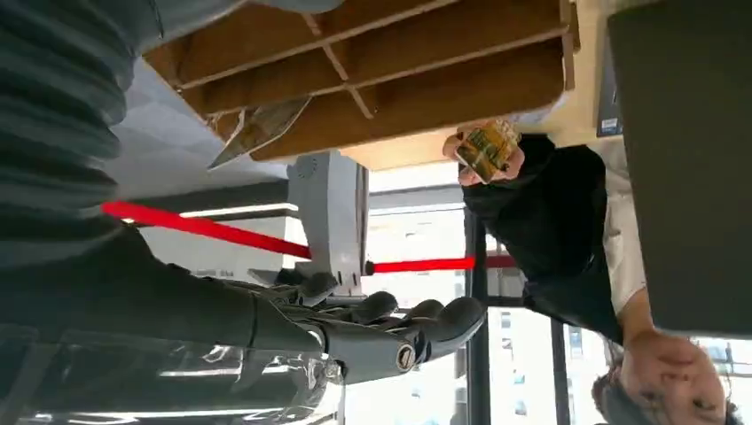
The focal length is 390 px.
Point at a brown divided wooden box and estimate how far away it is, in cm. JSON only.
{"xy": [411, 66], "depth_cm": 18.2}
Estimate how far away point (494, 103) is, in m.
0.190
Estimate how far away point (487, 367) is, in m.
3.367
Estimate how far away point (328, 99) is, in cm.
23.8
